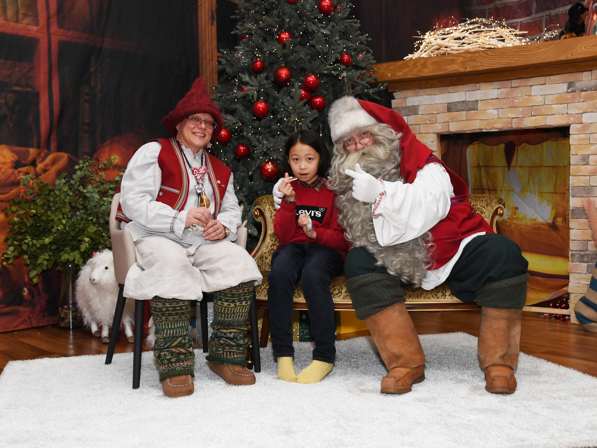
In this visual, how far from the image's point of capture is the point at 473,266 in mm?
2487

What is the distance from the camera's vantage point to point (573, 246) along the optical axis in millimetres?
3917

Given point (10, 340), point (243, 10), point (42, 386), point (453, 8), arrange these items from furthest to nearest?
1. point (453, 8)
2. point (243, 10)
3. point (10, 340)
4. point (42, 386)

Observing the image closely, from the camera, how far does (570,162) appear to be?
404 cm

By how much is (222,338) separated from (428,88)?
2.76 m

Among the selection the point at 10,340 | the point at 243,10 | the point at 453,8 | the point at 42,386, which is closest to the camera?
the point at 42,386

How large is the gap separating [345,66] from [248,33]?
70cm

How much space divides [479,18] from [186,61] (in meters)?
2.36

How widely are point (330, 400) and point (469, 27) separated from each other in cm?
316

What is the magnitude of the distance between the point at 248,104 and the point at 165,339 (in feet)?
6.62

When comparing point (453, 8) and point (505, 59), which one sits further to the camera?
point (453, 8)

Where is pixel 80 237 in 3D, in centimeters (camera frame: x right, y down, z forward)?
(-133, 8, 358)

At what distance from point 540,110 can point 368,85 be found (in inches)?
46.6

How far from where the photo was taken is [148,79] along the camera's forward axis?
4.21 m

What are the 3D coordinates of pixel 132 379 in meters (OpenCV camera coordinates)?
(-0.72, 0.67, 2.55)

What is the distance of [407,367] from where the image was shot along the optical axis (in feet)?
7.86

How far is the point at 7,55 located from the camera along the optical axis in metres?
3.58

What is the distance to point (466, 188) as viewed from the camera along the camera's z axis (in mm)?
2719

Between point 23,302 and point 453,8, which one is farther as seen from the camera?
point 453,8

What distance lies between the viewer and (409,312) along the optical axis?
416 centimetres

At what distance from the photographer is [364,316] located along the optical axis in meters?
2.47

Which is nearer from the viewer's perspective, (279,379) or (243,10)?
(279,379)

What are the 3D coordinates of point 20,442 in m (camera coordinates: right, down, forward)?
(-0.88, 0.69, 1.87)
